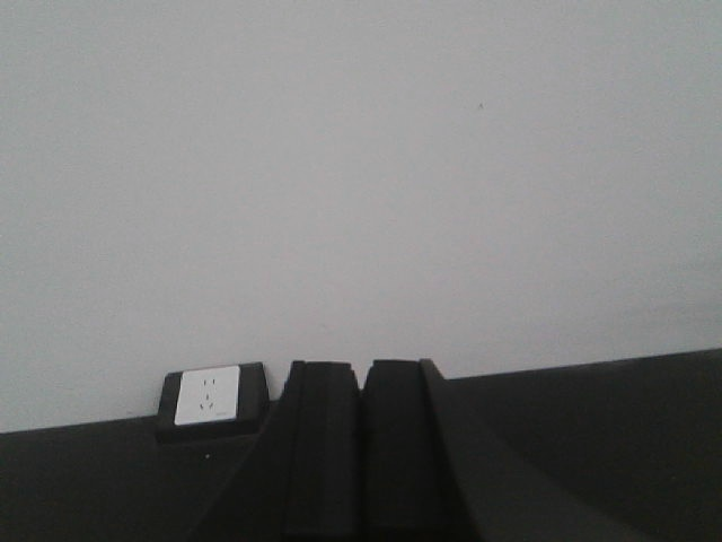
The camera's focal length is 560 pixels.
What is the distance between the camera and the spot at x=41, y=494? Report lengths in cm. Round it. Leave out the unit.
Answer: 69
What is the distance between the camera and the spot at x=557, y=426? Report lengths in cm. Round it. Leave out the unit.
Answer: 70
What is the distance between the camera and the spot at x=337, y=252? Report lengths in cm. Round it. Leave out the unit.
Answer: 80
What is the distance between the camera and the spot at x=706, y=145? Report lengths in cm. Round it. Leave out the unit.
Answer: 78
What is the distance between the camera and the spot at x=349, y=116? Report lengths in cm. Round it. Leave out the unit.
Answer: 77
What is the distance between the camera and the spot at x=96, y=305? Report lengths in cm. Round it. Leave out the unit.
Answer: 81
